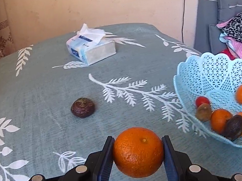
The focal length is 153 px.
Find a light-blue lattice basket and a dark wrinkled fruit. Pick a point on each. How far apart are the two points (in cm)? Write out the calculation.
Light-blue lattice basket: at (221, 76), depth ~ 28.9 cm
Dark wrinkled fruit: at (83, 107), depth ~ 23.6 cm
Gap in the image plane ~ 27.4 cm
Depth gap = 28.9 - 23.6 = 5.3 cm
Straight-line distance = sqrt(gap in the image plane**2 + depth gap**2) = sqrt(27.4**2 + 5.3**2) = 27.9 cm
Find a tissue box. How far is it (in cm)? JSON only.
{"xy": [91, 50], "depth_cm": 34.5}
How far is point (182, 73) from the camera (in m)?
0.262
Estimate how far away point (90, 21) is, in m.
0.998
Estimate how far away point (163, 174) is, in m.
0.175
